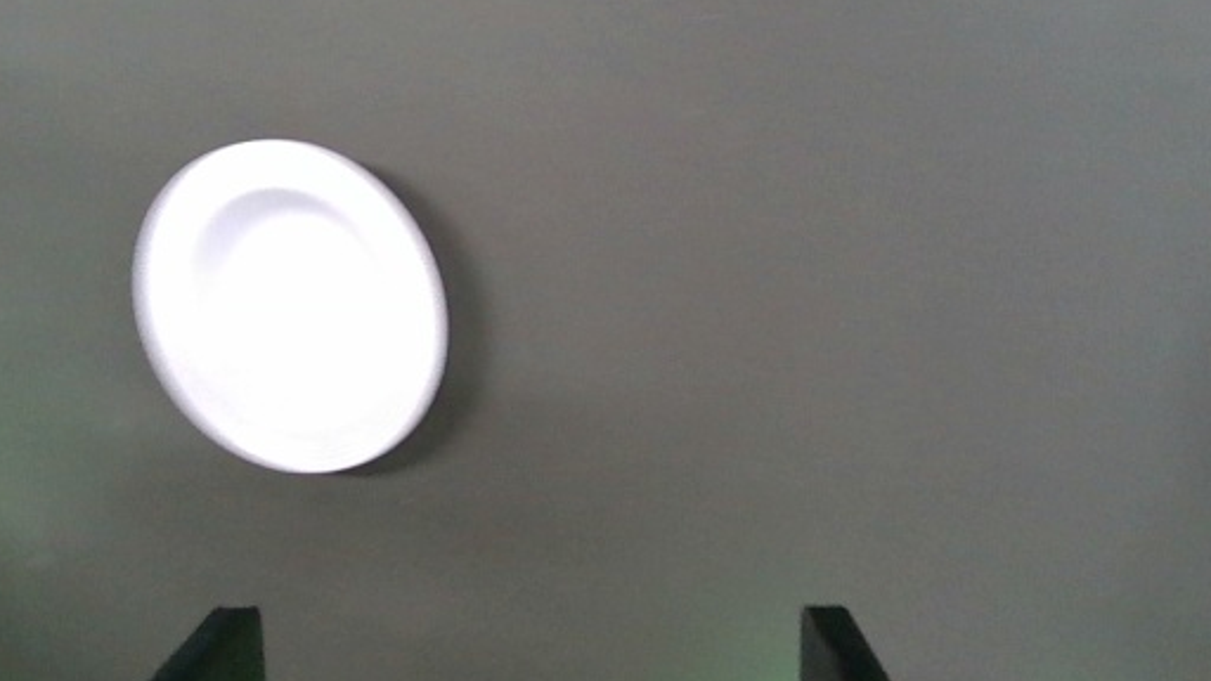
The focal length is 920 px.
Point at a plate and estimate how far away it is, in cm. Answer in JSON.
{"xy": [287, 282], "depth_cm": 61.0}
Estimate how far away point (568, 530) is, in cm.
60.9
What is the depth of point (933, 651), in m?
0.556
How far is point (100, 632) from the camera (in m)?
0.756
